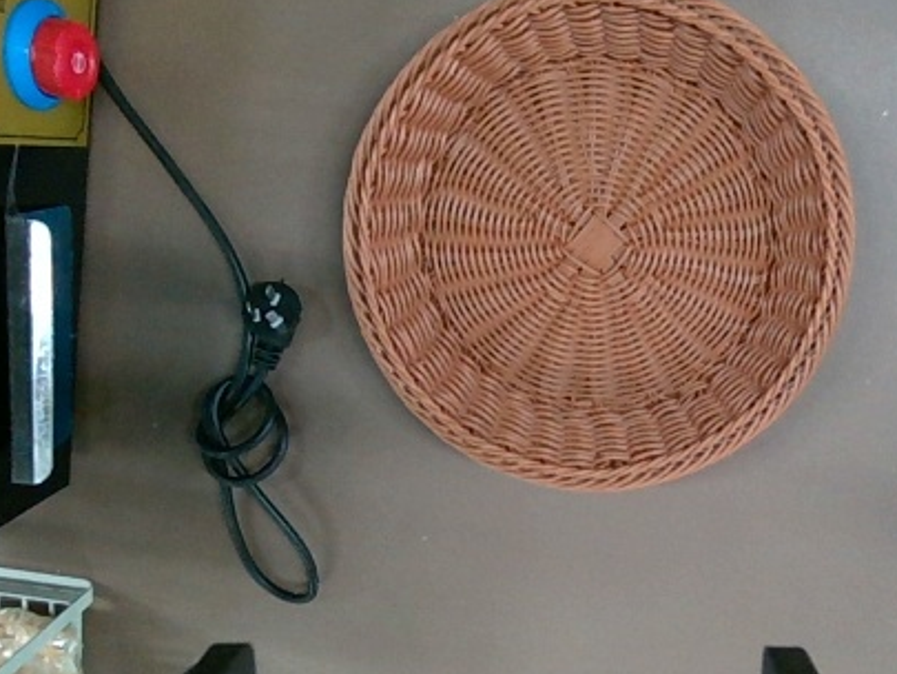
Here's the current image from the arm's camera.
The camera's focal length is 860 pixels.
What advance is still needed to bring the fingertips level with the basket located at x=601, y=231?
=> 15.1 inches ahead.
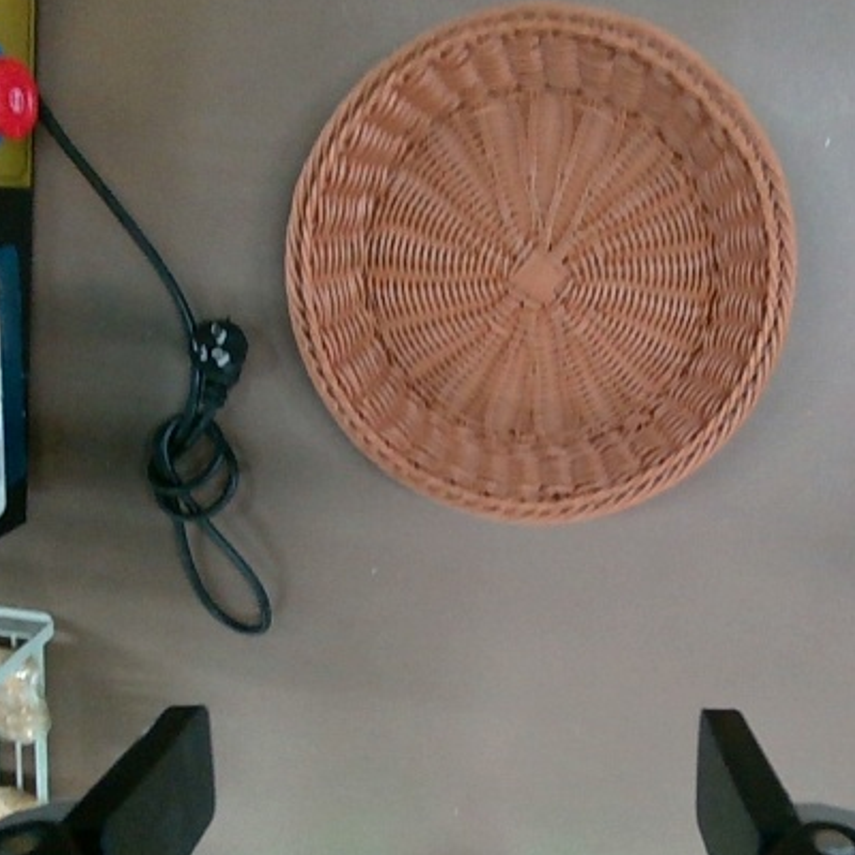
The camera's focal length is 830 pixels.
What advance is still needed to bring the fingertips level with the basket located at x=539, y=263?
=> 14.6 inches ahead.
